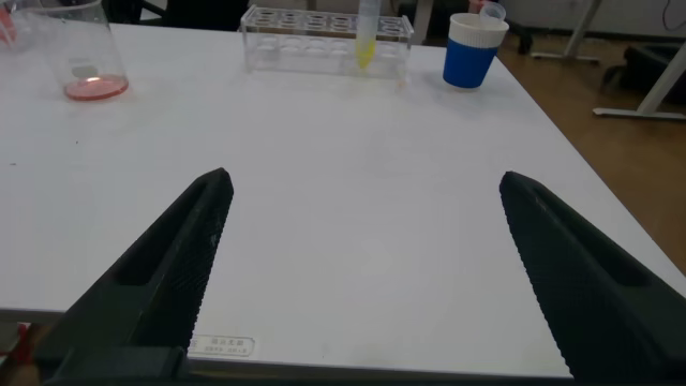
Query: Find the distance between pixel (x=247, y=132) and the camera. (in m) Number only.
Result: 0.400
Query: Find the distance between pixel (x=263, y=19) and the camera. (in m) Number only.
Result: 0.484
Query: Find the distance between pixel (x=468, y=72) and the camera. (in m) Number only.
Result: 0.496
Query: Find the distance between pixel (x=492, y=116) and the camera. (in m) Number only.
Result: 0.466
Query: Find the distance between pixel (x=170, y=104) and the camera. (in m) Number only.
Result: 0.435
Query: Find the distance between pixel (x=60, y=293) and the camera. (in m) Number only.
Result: 0.240
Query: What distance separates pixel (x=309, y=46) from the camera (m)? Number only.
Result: 0.517
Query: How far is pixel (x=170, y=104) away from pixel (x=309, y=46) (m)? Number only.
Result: 0.214
